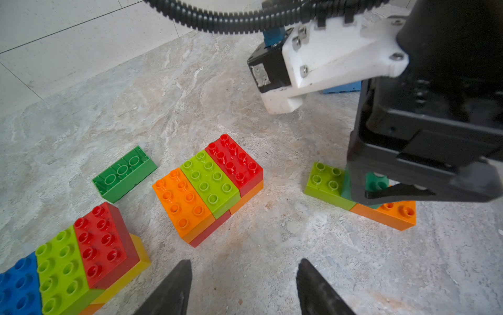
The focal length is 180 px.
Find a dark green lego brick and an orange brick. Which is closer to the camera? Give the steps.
Dark green lego brick: pixel (119, 178), depth ≈ 21.3 cm
Orange brick: pixel (189, 213), depth ≈ 15.6 cm
Depths: 15.6 < 21.3
Closer: orange brick
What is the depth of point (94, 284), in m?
0.135
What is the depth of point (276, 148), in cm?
23.0
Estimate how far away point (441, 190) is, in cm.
9.6
